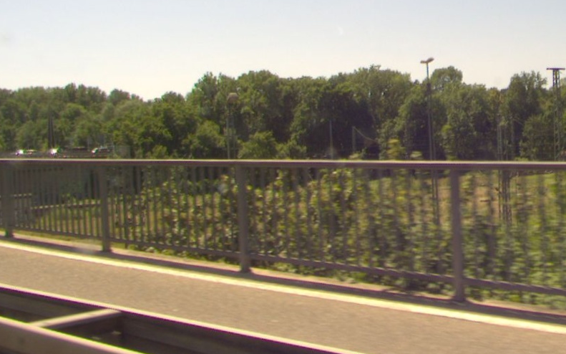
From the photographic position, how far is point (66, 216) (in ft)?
30.0

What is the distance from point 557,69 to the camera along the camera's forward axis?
198ft

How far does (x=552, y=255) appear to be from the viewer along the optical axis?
217 inches

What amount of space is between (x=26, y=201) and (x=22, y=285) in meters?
2.78

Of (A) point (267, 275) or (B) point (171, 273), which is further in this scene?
(A) point (267, 275)

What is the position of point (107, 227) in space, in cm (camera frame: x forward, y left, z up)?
(853, 187, -54)

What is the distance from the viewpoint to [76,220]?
29.5 feet

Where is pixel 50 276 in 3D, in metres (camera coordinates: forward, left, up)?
(7.49, 2.15, -0.91)

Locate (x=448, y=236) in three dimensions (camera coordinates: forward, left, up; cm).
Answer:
(611, -147, -52)

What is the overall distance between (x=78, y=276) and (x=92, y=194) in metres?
1.66

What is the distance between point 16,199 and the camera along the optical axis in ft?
33.1

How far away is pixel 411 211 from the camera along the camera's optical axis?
546 centimetres

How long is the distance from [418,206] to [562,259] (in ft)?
4.64

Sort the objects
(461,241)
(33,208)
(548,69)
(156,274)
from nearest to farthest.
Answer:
1. (461,241)
2. (156,274)
3. (33,208)
4. (548,69)

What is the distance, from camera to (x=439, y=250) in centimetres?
588

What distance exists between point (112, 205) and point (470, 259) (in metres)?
4.20

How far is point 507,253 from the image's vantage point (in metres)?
5.52

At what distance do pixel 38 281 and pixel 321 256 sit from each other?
2720mm

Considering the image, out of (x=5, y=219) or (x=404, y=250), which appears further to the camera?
(x=5, y=219)

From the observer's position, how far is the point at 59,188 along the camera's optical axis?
9.24 m

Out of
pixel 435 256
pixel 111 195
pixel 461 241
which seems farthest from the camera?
pixel 111 195

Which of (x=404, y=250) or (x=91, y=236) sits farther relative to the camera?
(x=91, y=236)

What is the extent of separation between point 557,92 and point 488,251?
5967cm
